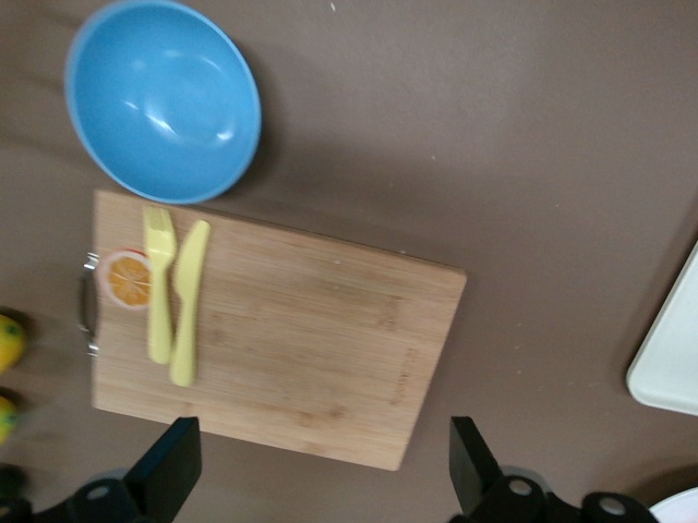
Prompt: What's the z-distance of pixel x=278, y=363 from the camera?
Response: 0.416 m

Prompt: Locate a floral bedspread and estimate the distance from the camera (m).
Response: not in this picture

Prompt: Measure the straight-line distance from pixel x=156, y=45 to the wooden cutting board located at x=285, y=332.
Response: 0.258 m

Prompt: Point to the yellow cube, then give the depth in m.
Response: not in the image

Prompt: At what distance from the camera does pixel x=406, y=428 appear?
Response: 0.439 m

